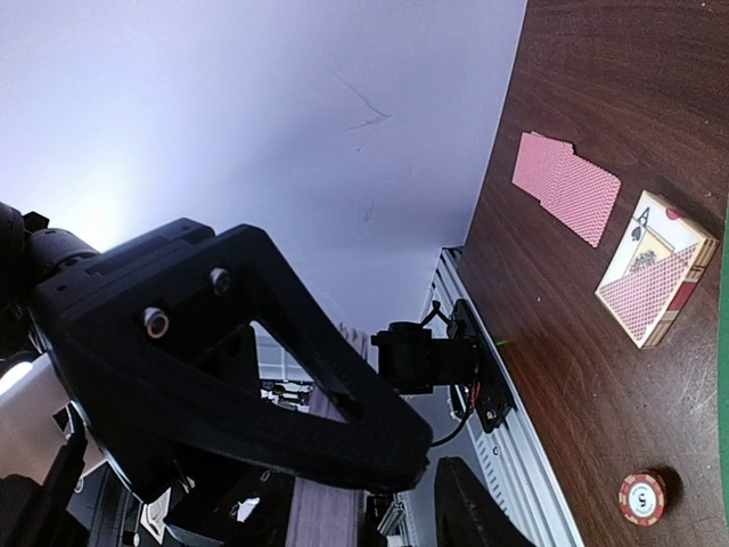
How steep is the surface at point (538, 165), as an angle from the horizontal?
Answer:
About 0°.
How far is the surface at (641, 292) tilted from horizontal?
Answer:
About 1°.
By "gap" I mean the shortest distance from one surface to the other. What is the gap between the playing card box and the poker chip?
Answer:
About 9cm.
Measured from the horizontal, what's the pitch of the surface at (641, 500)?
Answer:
About 2°.
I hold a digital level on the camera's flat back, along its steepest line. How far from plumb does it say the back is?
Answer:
About 10°.
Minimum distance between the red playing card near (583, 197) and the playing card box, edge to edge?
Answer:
About 5cm.
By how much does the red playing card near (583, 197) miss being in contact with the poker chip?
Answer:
About 19cm.
